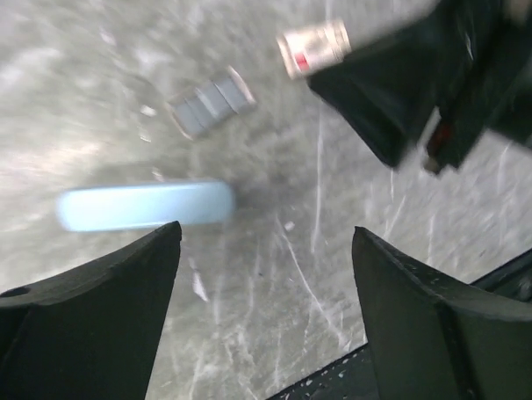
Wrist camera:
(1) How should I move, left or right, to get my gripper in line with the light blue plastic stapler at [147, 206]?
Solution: left
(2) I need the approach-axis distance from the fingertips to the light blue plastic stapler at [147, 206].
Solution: approximately 1.8 inches
